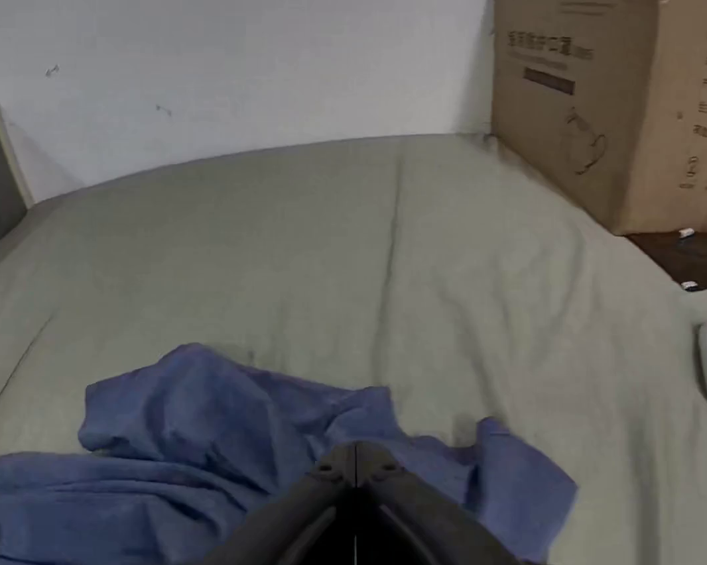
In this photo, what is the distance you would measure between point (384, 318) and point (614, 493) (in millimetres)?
286

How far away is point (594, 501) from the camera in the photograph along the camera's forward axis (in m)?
0.224

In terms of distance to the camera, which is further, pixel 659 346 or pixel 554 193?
pixel 554 193

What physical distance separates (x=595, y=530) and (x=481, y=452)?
0.117 m

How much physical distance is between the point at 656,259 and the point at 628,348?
0.250 meters

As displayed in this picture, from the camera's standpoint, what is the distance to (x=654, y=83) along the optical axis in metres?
0.385

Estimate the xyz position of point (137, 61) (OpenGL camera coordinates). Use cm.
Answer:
(-57.7, 59.7, -79.5)

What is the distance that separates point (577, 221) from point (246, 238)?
553mm

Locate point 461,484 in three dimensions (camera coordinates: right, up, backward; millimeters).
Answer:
(76, -141, -233)

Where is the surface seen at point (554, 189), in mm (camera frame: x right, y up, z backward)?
(407, 191, -680)

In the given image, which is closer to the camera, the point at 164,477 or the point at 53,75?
the point at 164,477

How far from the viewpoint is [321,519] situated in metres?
0.071

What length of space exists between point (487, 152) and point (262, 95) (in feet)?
1.960

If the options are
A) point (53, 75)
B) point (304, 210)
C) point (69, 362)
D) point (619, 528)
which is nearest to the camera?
point (619, 528)

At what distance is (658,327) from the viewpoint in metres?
0.361

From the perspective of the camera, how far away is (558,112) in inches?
25.55

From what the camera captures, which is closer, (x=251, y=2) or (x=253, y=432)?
(x=253, y=432)

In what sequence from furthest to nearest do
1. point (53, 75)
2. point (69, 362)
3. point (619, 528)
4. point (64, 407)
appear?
point (53, 75)
point (69, 362)
point (64, 407)
point (619, 528)

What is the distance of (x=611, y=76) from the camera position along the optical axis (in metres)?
0.468

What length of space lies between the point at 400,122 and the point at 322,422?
0.904 metres

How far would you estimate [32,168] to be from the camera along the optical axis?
0.893m

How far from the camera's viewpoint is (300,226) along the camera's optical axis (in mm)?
590

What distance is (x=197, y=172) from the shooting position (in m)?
0.873
